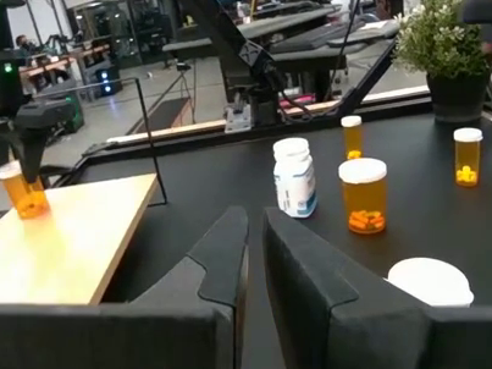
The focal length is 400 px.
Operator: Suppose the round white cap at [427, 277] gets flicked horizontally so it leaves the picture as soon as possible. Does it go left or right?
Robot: right
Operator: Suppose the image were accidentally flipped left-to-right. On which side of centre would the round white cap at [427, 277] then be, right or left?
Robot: left
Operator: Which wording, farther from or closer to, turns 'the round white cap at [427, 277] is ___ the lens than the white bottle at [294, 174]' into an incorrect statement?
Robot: farther from
